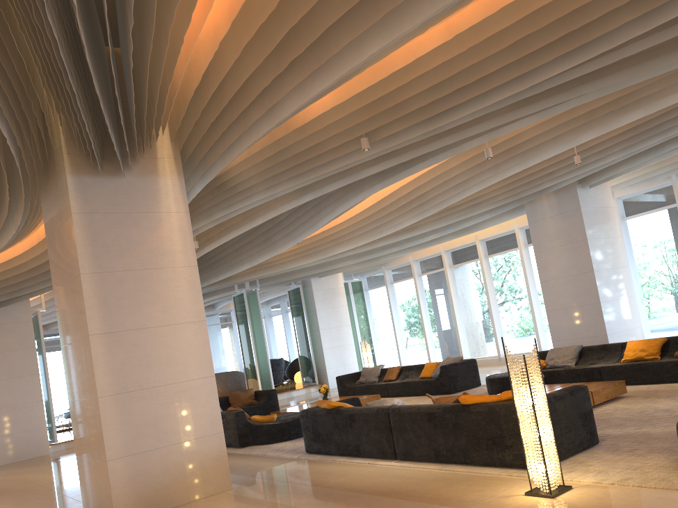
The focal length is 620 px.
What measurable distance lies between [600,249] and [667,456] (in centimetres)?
782

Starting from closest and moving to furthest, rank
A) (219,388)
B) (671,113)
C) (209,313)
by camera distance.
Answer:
(671,113) → (219,388) → (209,313)

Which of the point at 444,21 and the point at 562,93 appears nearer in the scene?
the point at 444,21

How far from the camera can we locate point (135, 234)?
21.9 ft

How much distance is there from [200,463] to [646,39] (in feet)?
19.8

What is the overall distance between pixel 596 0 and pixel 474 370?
8.25 m

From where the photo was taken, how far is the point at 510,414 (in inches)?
206

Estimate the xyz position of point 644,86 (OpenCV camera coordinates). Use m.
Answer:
(3.71, -2.03, 7.48)

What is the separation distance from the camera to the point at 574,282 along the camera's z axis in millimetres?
12027

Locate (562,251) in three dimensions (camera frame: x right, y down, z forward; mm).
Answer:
(4474, -56, 12197)

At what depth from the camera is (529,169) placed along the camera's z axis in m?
11.0

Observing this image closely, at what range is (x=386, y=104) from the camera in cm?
671

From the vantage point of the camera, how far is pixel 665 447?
506 cm

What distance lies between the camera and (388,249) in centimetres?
1660

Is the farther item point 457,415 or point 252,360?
point 252,360

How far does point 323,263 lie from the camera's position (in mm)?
17758

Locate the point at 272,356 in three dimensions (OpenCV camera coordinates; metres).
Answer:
(-2.85, 4.42, 26.55)

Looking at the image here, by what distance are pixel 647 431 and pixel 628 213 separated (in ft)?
30.1

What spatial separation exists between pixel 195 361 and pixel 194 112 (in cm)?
264

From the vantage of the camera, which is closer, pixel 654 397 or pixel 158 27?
pixel 158 27

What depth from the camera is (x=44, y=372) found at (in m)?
15.0

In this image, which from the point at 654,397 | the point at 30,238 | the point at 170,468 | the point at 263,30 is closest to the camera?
the point at 263,30

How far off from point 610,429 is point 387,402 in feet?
7.84
